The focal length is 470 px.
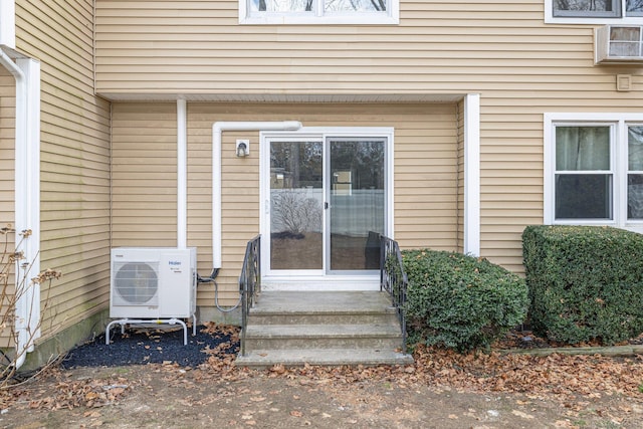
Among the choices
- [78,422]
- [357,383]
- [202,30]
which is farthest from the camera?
[202,30]

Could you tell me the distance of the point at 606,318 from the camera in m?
4.74

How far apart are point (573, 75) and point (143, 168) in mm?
5249

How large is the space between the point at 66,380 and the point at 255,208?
2695 millimetres

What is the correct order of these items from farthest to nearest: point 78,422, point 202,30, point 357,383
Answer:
point 202,30 > point 357,383 > point 78,422

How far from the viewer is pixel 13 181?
4.00 m

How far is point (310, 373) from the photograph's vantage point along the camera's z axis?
4133 millimetres

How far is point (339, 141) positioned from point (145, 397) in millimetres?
3575

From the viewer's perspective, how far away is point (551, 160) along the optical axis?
18.2 feet

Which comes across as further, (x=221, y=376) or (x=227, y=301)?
(x=227, y=301)

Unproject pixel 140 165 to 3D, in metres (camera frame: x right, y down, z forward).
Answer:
(-2.21, -0.60, 5.67)

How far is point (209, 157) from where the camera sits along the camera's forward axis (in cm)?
573

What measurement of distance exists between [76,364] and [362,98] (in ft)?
13.6

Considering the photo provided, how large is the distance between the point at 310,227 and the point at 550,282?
9.06ft

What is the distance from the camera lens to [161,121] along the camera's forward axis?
5.69m

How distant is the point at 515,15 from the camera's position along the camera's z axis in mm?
5445

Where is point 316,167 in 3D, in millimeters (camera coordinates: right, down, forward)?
(-57, -593, 5840)

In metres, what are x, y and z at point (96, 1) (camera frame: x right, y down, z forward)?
(-2.56, -2.42, 5.30)

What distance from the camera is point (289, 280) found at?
5.81m

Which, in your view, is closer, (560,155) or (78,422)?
(78,422)

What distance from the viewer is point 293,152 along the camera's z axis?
5.83 meters

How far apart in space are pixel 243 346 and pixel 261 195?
202cm

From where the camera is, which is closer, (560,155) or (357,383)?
(357,383)
